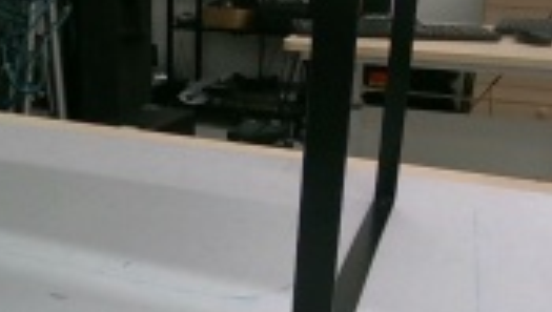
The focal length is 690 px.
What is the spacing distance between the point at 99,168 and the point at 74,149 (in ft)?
0.15

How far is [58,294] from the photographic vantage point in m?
0.28

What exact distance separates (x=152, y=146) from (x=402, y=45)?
0.20m

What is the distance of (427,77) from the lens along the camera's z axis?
103.85 inches

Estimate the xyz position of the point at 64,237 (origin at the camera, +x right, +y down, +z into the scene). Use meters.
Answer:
(-0.106, 0.041, 0.333)

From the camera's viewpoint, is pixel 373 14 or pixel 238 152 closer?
pixel 238 152

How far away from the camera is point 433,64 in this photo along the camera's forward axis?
128.5cm

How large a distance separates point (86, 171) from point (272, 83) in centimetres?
278.4

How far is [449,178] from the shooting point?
0.46 meters

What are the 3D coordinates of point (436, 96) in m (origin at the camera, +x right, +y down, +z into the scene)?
(0.578, -0.218, 2.559)

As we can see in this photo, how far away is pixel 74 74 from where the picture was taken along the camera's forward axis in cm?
249.8

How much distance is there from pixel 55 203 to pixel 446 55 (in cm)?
102.1

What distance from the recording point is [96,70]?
243.7cm

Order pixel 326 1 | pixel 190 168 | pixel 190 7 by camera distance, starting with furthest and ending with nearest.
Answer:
pixel 190 7
pixel 190 168
pixel 326 1

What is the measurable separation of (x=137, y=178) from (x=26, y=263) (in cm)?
12.7

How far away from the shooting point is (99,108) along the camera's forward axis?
8.096 feet

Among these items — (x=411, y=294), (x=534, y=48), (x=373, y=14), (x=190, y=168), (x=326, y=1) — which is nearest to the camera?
(x=326, y=1)

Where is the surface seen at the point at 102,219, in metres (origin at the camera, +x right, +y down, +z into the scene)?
(-0.092, 0.033, 0.356)

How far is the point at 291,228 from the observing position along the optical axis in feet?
1.19

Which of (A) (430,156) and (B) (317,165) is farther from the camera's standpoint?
(A) (430,156)

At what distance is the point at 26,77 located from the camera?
2.36m

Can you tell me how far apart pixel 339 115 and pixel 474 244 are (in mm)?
190

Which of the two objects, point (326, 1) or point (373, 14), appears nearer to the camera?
point (326, 1)
